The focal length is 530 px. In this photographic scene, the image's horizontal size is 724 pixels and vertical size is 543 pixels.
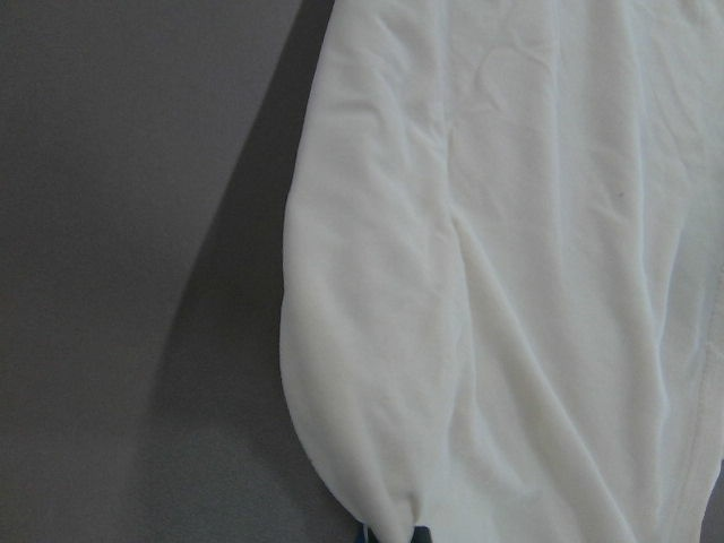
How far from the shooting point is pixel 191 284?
0.181 meters

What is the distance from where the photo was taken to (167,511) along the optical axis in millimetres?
177

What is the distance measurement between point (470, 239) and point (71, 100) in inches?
6.04

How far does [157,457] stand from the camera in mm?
176

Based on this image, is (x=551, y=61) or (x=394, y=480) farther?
(x=551, y=61)

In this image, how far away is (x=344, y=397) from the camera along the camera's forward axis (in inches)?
6.00

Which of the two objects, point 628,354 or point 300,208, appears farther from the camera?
point 628,354

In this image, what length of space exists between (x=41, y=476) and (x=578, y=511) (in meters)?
0.217

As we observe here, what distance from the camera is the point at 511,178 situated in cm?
23.3

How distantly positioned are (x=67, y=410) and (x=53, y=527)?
0.037 m

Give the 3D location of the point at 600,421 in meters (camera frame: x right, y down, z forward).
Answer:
(0.112, 0.069, 0.249)

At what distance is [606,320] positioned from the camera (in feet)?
0.831

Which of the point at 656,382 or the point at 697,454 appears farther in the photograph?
the point at 697,454

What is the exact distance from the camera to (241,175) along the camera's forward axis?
7.40 inches

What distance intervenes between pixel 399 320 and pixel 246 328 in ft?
0.183

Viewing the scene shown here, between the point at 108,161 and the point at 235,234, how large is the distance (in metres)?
0.047

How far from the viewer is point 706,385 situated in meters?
0.289

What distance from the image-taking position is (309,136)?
18.9 cm

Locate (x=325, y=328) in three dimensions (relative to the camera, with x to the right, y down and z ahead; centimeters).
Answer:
(-1.1, 1.6, 16.0)

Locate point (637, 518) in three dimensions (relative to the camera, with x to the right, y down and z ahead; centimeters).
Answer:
(13.4, 11.9, 25.6)

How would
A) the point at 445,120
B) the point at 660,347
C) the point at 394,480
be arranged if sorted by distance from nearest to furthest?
1. the point at 394,480
2. the point at 445,120
3. the point at 660,347

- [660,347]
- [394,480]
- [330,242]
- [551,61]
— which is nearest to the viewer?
[394,480]

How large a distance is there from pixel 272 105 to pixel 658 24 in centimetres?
21.8
